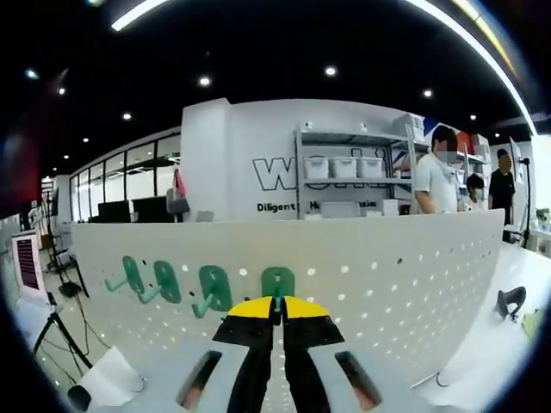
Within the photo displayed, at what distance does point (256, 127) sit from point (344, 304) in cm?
267.0

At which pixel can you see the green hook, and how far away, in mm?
(277, 281), 129 mm

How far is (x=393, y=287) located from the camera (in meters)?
0.13

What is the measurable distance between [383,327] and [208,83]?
8.343 feet

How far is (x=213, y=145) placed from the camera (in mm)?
2233

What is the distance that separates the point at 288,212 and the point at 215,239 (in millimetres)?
2434

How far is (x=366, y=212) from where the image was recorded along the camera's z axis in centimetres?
212.5

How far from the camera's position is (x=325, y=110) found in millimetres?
2353

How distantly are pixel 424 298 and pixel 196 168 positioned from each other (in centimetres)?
259.0

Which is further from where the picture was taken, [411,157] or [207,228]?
[411,157]

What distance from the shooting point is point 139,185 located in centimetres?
305.1

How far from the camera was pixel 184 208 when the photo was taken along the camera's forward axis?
222.5cm

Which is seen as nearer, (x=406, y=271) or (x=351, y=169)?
(x=406, y=271)

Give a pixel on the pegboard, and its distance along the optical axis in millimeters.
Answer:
[405,275], 126 millimeters

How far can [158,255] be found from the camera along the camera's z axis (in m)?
0.13

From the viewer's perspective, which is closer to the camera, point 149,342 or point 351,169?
point 149,342

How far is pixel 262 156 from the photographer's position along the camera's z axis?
8.103 ft

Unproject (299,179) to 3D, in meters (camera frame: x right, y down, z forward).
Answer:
(0.220, -0.357, 1.906)

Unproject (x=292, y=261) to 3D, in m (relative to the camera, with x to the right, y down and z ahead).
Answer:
(0.010, 0.035, 0.127)
